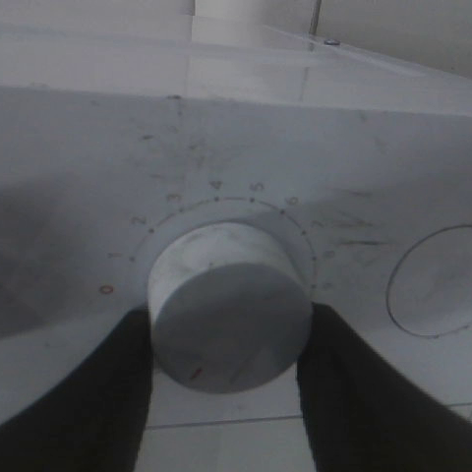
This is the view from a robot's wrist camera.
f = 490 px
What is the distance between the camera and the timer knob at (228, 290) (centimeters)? The depth is 10.1 centimeters.
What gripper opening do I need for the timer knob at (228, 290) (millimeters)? Around 35 millimeters across.
